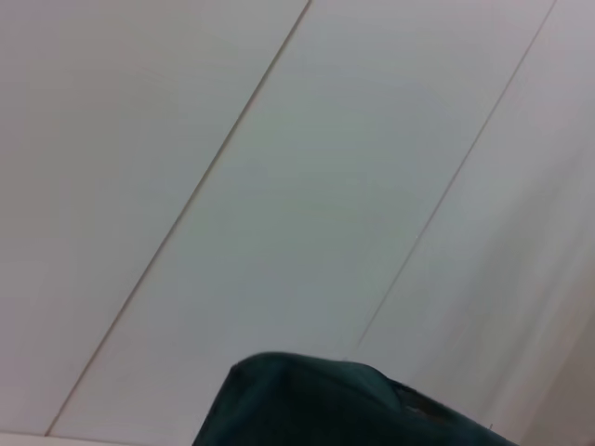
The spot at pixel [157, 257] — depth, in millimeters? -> 469 millimeters
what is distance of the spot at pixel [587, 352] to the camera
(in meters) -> 1.595 meters
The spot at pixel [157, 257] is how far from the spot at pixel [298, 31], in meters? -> 0.226 meters
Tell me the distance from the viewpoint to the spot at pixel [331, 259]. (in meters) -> 0.639 meters
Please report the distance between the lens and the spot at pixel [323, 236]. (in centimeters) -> 61.4 centimeters
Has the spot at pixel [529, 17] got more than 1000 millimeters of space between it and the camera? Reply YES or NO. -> NO
